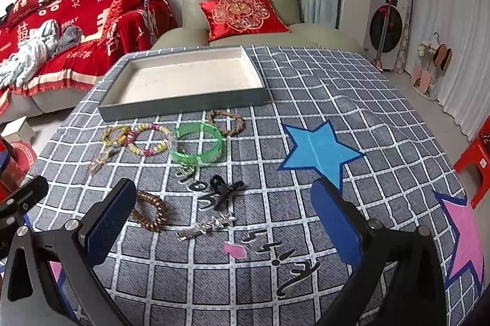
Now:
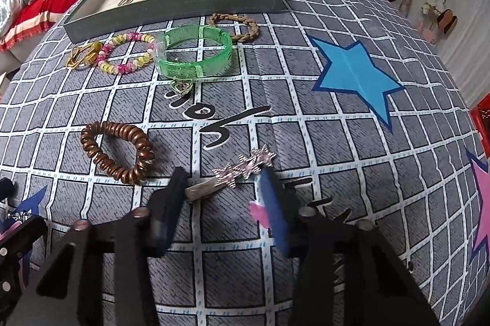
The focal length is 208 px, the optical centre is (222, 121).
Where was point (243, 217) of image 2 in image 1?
[219, 250]
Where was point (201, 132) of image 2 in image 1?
[198, 200]
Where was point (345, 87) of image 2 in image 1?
[304, 165]
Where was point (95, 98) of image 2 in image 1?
[127, 171]
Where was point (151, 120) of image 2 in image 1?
[166, 190]
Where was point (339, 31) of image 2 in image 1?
[311, 114]
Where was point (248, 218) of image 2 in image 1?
[222, 251]
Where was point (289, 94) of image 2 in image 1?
[259, 174]
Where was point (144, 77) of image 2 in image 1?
[162, 160]
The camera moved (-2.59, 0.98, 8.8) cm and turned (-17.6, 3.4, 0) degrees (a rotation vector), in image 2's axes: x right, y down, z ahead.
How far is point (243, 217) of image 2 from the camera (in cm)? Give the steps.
Match in image 1: (219, 250)
Lens distortion: too large to triangulate
Estimated depth ~ 11.2 cm
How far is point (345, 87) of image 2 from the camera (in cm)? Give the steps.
Match in image 1: (304, 165)
Lens distortion: too large to triangulate
Estimated depth ~ 16.8 cm
